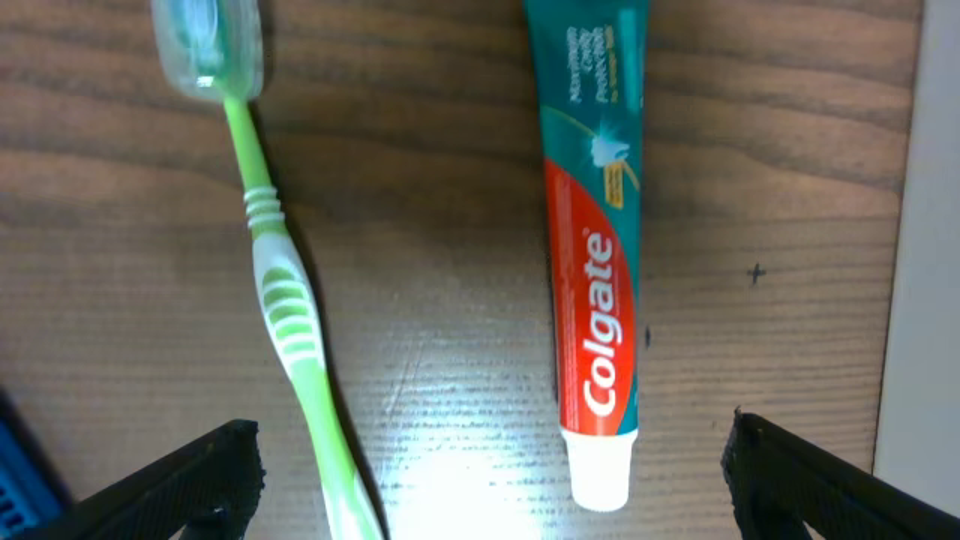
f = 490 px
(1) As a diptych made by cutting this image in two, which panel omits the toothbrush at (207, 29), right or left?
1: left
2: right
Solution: 2
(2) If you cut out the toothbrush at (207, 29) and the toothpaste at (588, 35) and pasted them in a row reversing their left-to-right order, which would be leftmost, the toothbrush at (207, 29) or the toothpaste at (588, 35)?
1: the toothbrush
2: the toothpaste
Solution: 2
